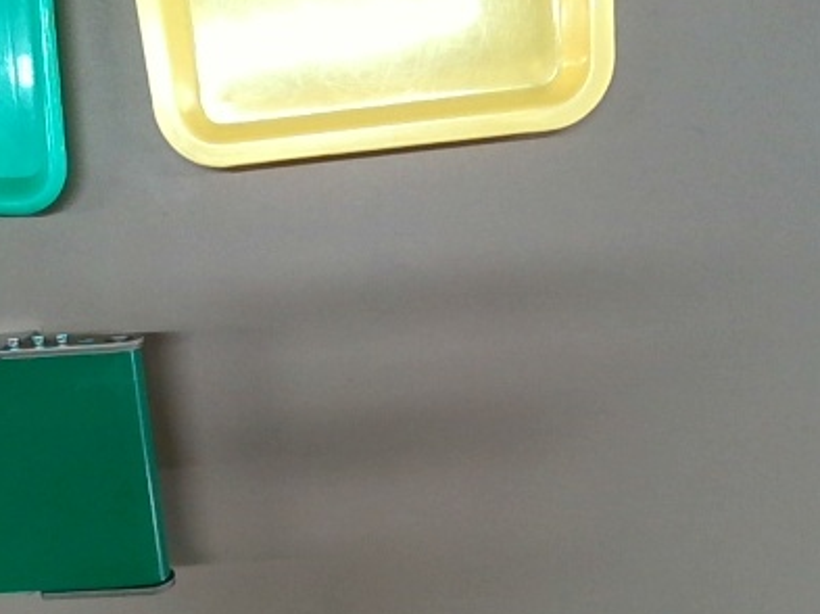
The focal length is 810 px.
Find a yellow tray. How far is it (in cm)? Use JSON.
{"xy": [330, 15], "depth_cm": 47.5}
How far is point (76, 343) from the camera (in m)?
0.501
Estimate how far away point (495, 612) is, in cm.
57.9
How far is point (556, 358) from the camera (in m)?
0.529
